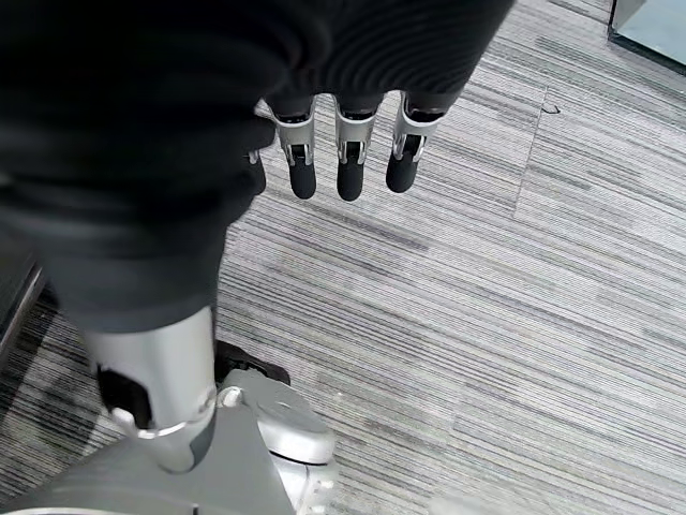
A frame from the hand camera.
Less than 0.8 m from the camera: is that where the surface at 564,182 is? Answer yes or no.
yes
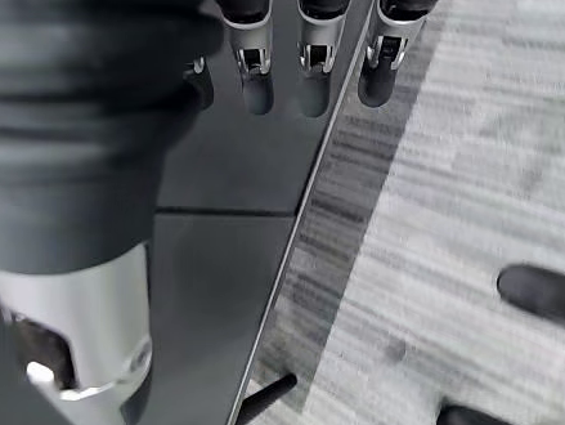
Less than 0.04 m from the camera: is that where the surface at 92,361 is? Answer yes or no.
no
